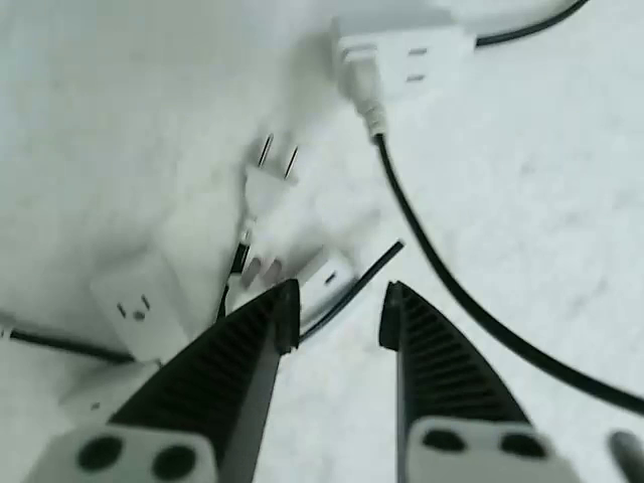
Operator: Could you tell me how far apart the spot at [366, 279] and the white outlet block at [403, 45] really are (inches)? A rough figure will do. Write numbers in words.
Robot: four inches
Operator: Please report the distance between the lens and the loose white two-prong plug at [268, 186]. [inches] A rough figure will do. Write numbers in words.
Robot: nine inches
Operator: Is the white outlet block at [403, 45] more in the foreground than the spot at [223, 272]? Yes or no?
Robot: yes
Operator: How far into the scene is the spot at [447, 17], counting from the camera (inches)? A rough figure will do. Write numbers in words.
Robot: eight inches
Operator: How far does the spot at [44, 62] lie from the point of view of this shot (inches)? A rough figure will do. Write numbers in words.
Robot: eight inches
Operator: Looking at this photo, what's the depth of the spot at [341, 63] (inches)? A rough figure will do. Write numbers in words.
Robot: eight inches
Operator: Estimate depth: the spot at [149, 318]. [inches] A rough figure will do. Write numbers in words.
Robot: nine inches
